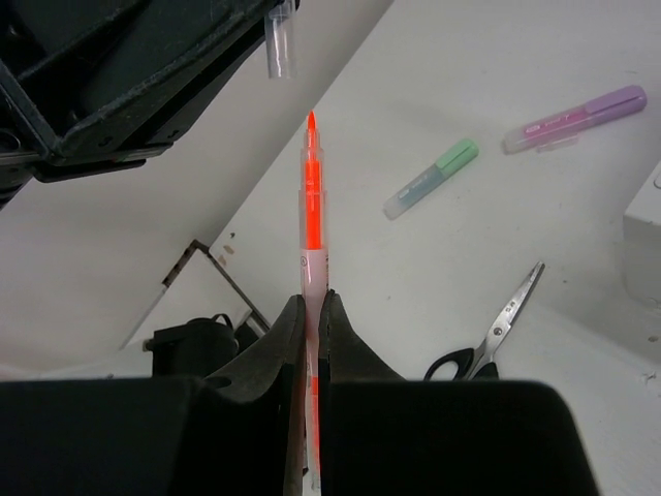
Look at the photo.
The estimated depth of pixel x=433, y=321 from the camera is 38.8 cm.
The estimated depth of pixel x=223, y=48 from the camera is 12.0 cm.
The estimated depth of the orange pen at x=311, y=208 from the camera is 13.5 cm.
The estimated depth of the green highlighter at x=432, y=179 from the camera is 44.4 cm.
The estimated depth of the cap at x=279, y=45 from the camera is 11.7 cm.
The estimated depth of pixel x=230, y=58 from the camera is 13.0 cm.
